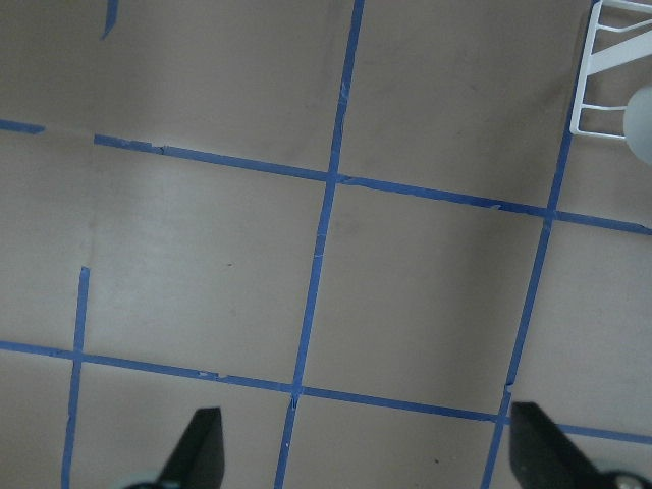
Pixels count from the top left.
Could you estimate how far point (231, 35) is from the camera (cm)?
47.6
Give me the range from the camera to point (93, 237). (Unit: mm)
505
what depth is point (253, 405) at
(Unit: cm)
53.5
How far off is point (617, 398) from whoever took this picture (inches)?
21.2
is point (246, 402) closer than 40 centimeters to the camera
no
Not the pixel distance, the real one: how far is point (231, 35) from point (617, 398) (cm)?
58.0
